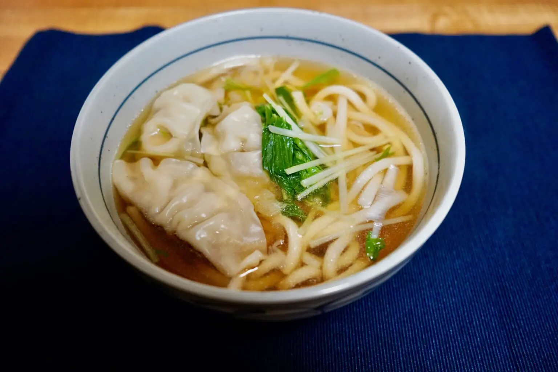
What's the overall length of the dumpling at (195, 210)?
Approximately 7.3 centimeters
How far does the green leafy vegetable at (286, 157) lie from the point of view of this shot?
Approximately 23.5 centimeters
